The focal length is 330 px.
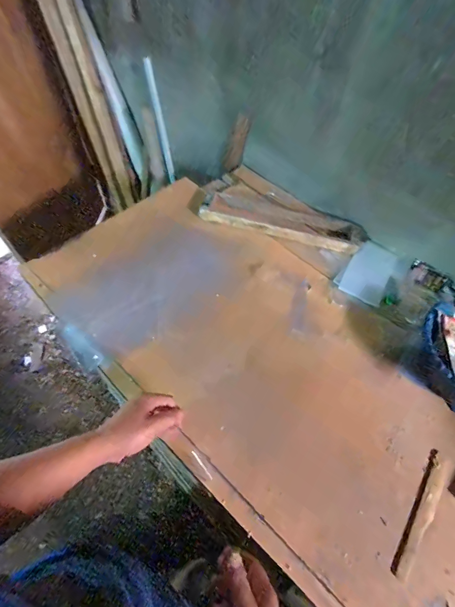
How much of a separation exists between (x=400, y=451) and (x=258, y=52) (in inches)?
39.43

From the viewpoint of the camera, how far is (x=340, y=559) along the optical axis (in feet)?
1.661

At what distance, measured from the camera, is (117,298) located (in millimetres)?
701

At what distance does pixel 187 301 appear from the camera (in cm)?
73.6

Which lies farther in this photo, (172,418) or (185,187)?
(185,187)

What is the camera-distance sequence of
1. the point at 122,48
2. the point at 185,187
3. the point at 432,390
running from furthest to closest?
the point at 122,48, the point at 185,187, the point at 432,390

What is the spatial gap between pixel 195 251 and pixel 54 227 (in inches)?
49.55

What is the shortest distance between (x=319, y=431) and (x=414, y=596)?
256 millimetres

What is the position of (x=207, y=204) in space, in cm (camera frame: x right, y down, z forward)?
(-5.4, -27.2, 90.1)

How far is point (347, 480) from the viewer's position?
0.577 m

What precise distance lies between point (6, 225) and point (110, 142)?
0.622m

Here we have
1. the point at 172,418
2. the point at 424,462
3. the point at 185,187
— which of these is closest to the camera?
the point at 172,418

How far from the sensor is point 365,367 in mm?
677

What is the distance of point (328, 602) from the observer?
1.561ft

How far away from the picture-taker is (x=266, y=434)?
2.152 feet

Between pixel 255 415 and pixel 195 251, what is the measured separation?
403 millimetres

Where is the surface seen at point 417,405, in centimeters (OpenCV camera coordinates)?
(37.0, 19.8, 63.9)

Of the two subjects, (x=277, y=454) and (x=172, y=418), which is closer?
(x=172, y=418)

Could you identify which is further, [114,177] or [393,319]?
[114,177]

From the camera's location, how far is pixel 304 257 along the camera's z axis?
866 millimetres

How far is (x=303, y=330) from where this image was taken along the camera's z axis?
732mm

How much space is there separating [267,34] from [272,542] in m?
1.091

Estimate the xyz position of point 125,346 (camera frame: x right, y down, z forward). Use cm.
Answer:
(-21.5, 9.0, 69.1)
